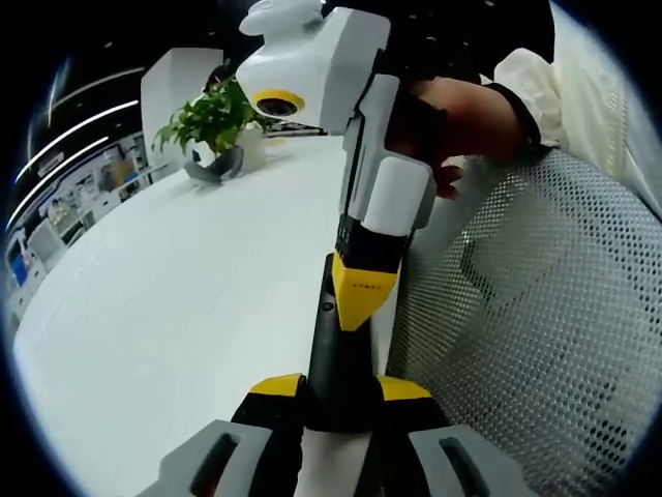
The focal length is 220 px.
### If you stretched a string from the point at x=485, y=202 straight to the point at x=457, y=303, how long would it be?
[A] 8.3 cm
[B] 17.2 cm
A

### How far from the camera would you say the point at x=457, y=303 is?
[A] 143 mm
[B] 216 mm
A

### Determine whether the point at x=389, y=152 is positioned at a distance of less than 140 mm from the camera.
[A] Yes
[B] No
A

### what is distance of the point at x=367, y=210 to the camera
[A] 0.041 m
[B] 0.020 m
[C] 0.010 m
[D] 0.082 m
D

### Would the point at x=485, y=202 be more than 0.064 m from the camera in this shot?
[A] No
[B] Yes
B

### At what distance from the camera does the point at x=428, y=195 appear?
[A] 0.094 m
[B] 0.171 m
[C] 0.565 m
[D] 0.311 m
A

